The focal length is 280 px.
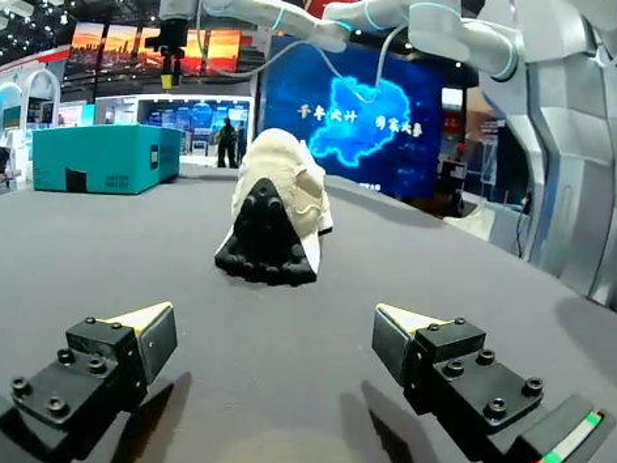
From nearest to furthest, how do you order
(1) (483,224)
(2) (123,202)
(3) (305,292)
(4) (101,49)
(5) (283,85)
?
(3) (305,292) < (2) (123,202) < (1) (483,224) < (5) (283,85) < (4) (101,49)

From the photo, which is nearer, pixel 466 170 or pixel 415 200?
pixel 415 200

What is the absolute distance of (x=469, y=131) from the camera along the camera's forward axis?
4.44 meters

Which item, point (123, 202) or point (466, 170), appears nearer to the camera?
point (123, 202)

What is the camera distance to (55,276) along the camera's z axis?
159 millimetres

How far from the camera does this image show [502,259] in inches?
12.44

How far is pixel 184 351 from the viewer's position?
5.22 inches

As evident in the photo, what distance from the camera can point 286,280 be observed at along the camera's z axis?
22.7cm

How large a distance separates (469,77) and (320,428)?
6062 millimetres

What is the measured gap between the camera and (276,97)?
2.31 meters

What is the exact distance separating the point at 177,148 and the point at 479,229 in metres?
2.18

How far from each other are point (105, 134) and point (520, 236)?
4.662 feet

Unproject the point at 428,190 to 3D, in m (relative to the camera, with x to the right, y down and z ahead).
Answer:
(1.395, -0.453, 2.979)

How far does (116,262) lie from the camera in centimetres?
21.0

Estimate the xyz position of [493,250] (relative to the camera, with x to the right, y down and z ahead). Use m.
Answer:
(0.283, 0.035, 0.354)

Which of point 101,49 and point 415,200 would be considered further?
point 101,49

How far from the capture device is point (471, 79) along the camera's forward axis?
4170mm

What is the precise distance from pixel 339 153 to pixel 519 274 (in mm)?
2460

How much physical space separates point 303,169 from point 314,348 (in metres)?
0.13

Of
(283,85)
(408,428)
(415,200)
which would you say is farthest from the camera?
(415,200)

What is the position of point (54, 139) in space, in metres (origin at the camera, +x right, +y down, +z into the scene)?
(-0.530, -0.182, 0.369)

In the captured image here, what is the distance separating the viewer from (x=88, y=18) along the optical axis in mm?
3148

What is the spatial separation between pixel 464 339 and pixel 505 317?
167 millimetres
